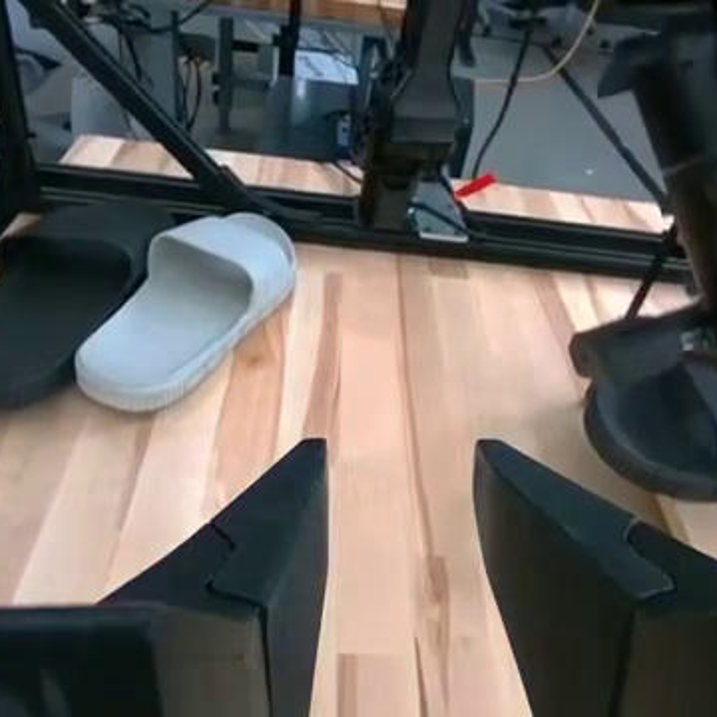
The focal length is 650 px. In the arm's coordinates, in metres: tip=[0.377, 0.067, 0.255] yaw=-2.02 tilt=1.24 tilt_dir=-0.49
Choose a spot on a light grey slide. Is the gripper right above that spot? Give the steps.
Light grey slide: at (220, 285)
Spot straight below the gripper: below the image
Error right in the image ≈ -0.095 m
Error up in the image ≈ 0.366 m
Image right, in the arm's axes = (cos(yaw), sin(yaw)) = (cos(-2.02), sin(-2.02)) = (-0.434, -0.901)
Image up, in the arm's axes = (-sin(yaw), cos(yaw)) = (0.901, -0.434)
Move = error right × image right + error up × image up = -0.095 × (-0.434, -0.901) + 0.366 × (0.901, -0.434) = (0.371, -0.073) m
New position = tip + move = (0.377, 0.067) + (0.371, -0.073) = (0.748, -0.006) m
Distance to move = √(0.371² + (-0.073)²) = 0.378 m
Lined up (within 0.02 m)? 0.378 ≥ 0.02, so no
